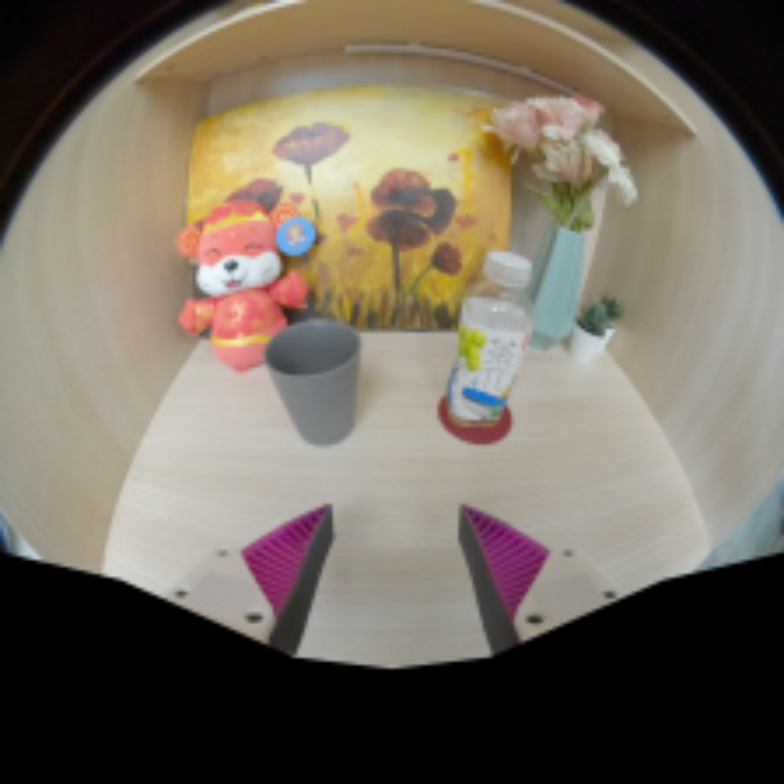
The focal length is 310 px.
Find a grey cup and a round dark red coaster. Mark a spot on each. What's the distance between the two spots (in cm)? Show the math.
Grey cup: pixel (313, 365), depth ≈ 31.2 cm
Round dark red coaster: pixel (484, 435), depth ≈ 32.4 cm
Difference in the image plane ≈ 19.9 cm
Depth difference = 32.4 − 31.2 = 1.2 cm
Straight-line distance = √(difference in the image plane² + depth difference²) = √(19.9² + 1.2²) = 19.9 cm
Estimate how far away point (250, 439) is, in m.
0.31
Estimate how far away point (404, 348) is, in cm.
44.6
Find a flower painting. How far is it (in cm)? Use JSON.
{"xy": [407, 194], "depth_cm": 35.9}
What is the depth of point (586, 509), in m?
0.25
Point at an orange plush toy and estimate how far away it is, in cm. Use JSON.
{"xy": [236, 250], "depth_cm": 29.6}
